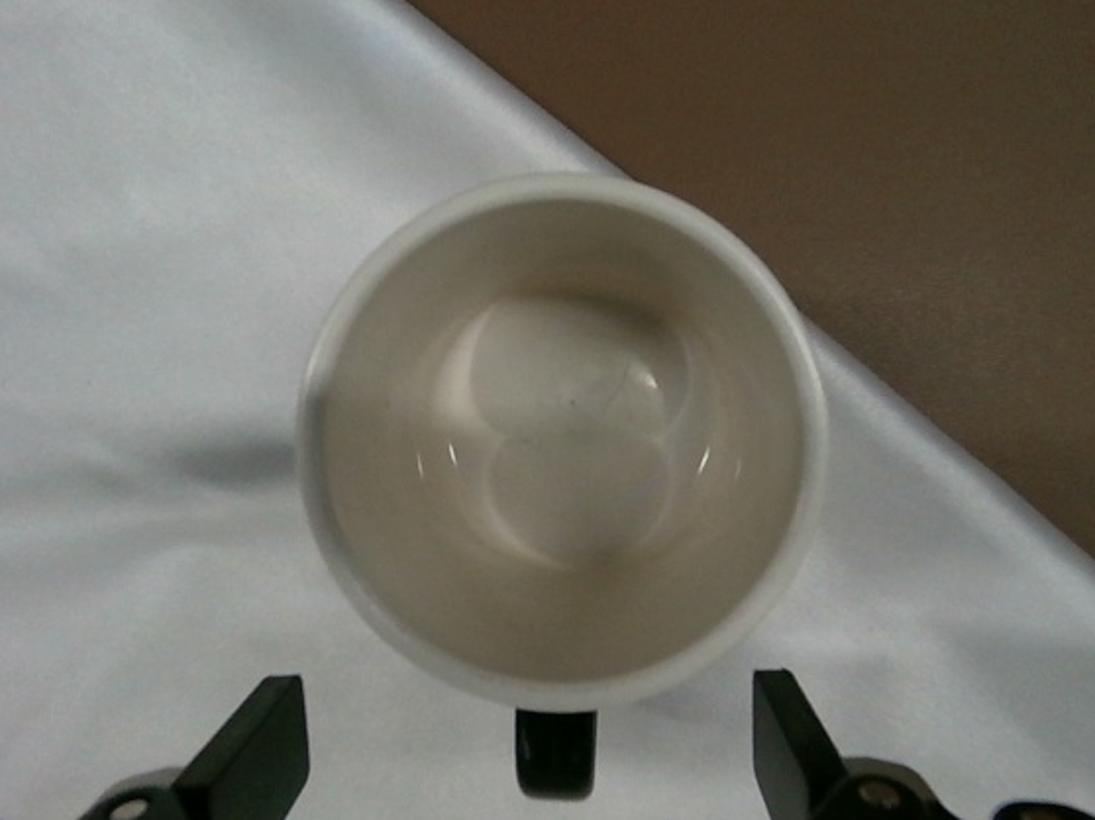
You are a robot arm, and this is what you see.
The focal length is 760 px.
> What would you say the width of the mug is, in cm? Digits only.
10.7
